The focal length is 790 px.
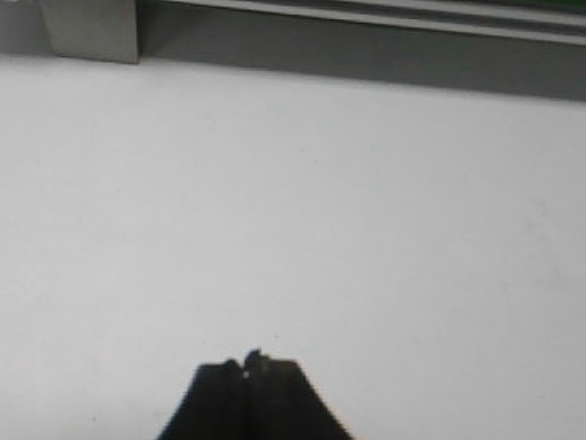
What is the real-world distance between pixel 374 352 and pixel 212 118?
11.3 centimetres

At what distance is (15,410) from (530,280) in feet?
0.67

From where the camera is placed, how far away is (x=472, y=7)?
0.27 meters

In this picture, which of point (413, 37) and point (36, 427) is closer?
point (36, 427)

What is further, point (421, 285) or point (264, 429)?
point (421, 285)

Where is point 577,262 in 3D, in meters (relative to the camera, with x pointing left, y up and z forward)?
(-0.114, -0.017, 0.326)

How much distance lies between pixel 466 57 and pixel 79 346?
19.8 cm

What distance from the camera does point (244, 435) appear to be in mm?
108

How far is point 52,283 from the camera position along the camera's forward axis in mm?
290

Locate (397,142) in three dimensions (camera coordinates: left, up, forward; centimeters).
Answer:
(-4.3, 3.2, 32.6)

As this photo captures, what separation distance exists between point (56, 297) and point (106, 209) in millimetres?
39

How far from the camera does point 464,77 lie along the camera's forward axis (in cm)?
33.8

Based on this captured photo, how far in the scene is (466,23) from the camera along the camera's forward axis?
277mm

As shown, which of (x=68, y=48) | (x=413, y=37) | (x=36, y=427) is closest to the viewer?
(x=36, y=427)

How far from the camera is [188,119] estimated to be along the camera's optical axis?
0.31 m

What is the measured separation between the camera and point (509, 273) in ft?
1.05

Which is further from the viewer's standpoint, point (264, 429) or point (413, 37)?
point (413, 37)

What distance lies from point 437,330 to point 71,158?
158 millimetres

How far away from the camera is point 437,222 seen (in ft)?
1.05

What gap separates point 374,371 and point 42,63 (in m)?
0.18

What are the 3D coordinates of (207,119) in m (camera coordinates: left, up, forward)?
(0.034, 0.040, 0.316)

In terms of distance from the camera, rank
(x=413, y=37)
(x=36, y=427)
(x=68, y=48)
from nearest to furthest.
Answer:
(x=36, y=427)
(x=68, y=48)
(x=413, y=37)

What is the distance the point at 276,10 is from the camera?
0.27 m
